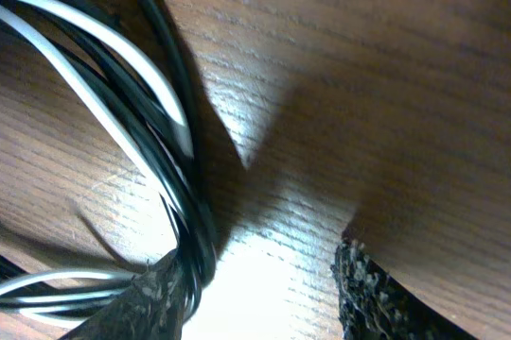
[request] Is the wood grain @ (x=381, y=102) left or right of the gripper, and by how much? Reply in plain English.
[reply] Maybe 1.3 inches to the right.
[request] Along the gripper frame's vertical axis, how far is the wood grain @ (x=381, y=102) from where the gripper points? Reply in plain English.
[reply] Around 2.1 inches up, I think.
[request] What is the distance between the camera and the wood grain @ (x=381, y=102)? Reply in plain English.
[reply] Close to 3.1 inches.
